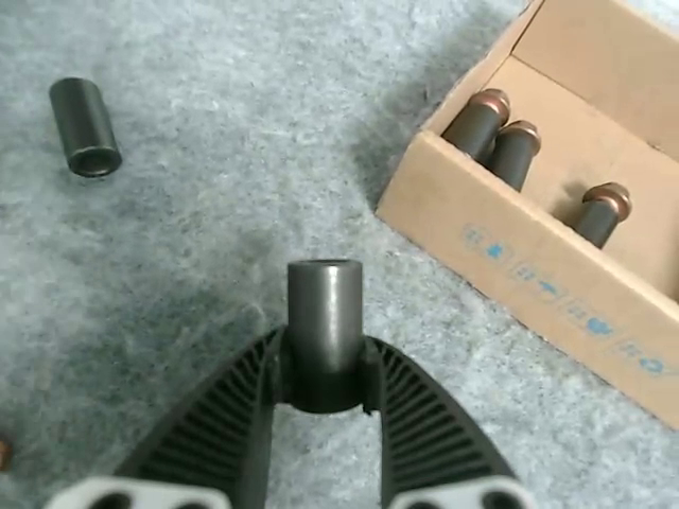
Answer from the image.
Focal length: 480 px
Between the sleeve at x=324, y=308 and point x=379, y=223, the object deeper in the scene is point x=379, y=223.
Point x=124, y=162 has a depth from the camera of 18 centimetres.
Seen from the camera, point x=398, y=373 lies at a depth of 11 centimetres.
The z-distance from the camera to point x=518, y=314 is 19 centimetres.
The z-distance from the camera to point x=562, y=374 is 18 centimetres.
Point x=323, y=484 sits 15 centimetres from the camera.
